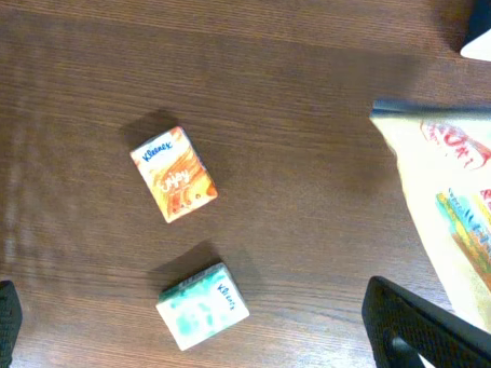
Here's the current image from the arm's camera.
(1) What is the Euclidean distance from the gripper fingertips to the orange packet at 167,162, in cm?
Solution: It measures 23.0 cm.
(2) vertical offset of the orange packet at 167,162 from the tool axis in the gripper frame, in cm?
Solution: Move 5.9 cm down.
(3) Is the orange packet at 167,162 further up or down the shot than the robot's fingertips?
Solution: The orange packet at 167,162 is further up in the shot.
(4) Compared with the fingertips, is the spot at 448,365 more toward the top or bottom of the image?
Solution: The spot at 448,365 is nearer the bottom of the image than the fingertips.
